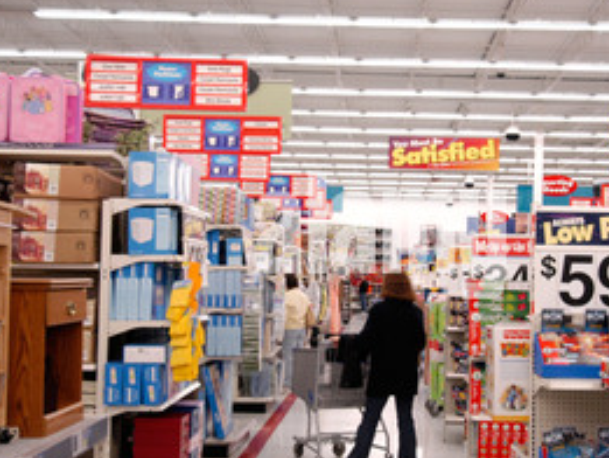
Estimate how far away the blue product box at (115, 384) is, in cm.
448.8
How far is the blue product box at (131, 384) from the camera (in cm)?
449.4
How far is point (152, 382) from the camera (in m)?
4.512
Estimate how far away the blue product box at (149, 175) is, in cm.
456.6
